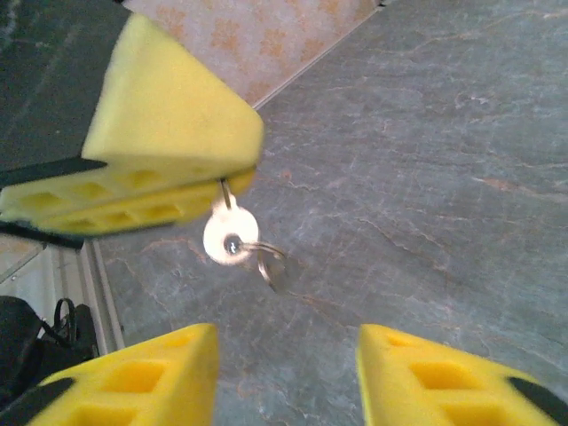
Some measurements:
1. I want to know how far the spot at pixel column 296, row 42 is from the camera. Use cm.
66.1
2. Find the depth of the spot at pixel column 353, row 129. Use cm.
45.5
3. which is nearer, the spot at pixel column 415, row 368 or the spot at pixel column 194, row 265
spot at pixel column 415, row 368
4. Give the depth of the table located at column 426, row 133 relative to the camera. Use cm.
39.9
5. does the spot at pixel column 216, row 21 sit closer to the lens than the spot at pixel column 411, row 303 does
No.
